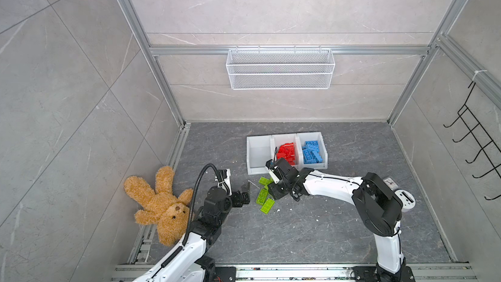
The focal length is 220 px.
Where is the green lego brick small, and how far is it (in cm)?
(266, 208), 90.8 cm
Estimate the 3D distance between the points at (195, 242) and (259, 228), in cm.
33.8
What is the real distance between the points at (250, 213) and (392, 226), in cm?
55.1
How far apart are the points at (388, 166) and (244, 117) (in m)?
0.79
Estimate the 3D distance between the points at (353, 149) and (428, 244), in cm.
48.7
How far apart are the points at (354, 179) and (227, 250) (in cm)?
54.7
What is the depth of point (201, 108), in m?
1.21
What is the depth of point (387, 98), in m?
1.16
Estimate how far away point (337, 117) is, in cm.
126.0
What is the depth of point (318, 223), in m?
0.88
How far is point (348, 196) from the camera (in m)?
0.55
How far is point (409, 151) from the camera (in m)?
1.14
